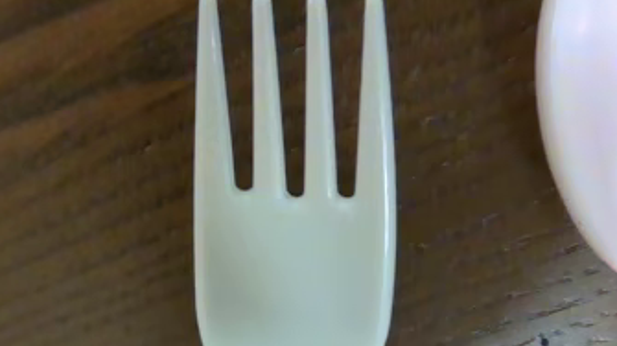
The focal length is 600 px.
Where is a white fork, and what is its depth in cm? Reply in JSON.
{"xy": [295, 253], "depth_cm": 8.2}
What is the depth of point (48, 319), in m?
0.089
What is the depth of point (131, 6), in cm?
7.1
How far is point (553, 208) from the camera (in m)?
0.077
